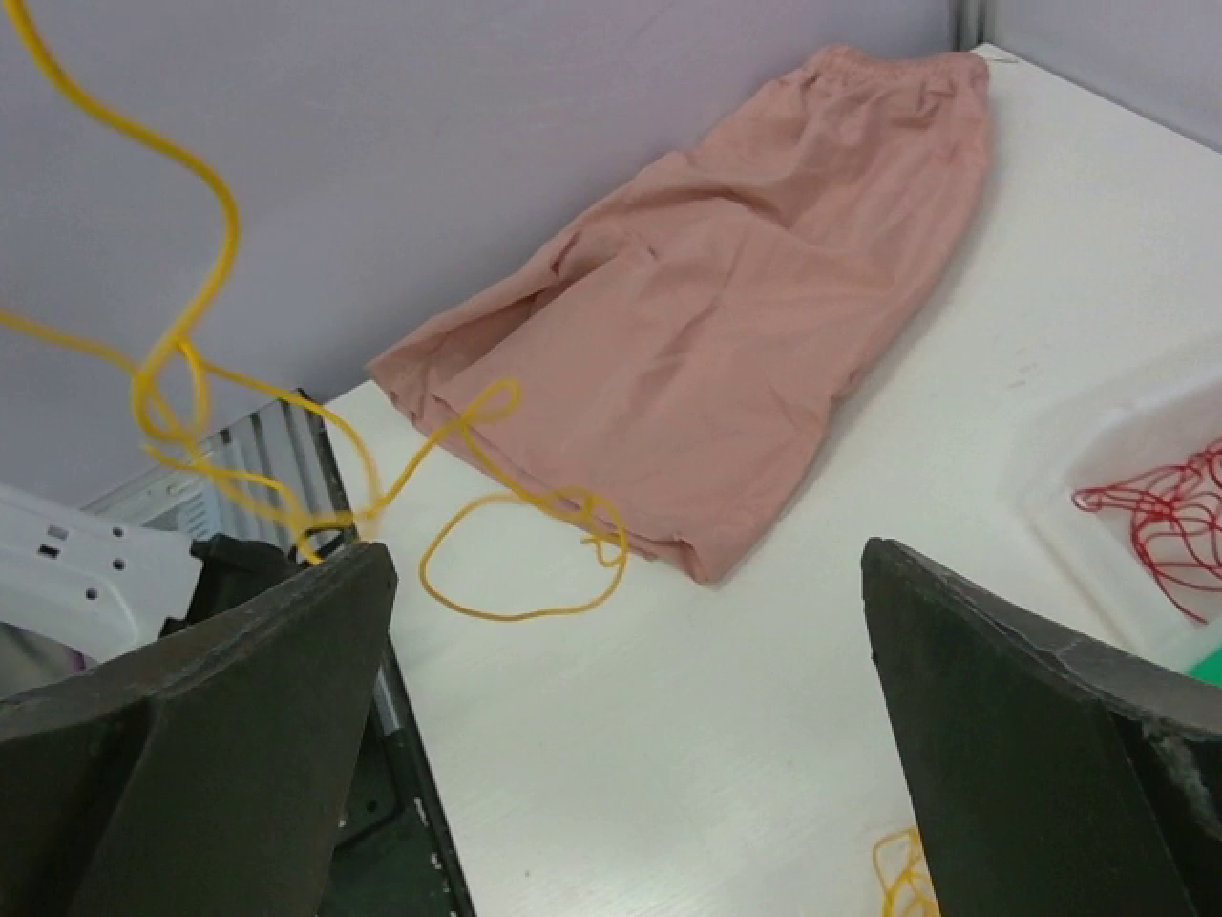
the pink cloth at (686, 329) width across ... 42.9cm
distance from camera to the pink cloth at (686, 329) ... 63.4cm
